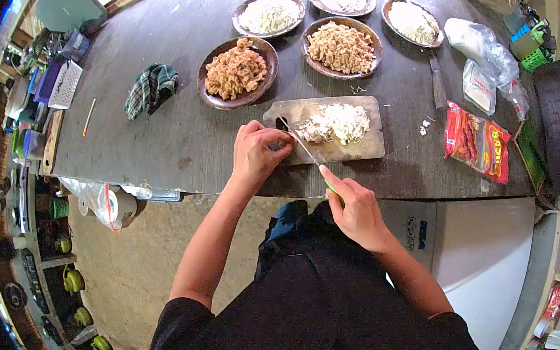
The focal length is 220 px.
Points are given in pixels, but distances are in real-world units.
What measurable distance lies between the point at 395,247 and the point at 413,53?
1.531 ft

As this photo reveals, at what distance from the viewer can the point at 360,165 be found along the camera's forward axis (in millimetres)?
426

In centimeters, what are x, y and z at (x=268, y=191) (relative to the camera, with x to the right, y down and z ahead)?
(-2.3, 3.3, 45.5)

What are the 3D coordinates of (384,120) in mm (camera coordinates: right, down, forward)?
(221, -117, 422)

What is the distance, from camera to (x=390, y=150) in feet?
1.375

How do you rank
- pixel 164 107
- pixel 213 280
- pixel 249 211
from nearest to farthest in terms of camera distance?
pixel 213 280
pixel 164 107
pixel 249 211

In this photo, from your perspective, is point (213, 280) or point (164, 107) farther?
point (164, 107)

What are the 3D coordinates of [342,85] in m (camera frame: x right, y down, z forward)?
(0.132, -0.196, 0.439)

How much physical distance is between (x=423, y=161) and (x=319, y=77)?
29.6 cm

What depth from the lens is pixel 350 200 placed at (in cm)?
32.8

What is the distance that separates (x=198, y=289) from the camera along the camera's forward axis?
0.300 metres

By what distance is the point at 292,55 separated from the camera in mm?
454

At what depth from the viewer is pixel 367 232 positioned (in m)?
0.324

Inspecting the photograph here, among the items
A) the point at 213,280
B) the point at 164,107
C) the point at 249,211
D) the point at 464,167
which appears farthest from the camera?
the point at 249,211

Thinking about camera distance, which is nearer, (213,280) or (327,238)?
(213,280)

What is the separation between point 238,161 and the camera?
377mm

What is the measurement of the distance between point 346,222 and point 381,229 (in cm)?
6.1

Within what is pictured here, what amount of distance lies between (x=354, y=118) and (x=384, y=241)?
0.761 feet

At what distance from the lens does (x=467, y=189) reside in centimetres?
38.1

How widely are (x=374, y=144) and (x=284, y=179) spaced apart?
19.5cm

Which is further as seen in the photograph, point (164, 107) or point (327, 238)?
point (164, 107)

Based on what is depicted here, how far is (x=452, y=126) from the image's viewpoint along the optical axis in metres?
0.384

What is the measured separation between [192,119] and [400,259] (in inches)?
20.19
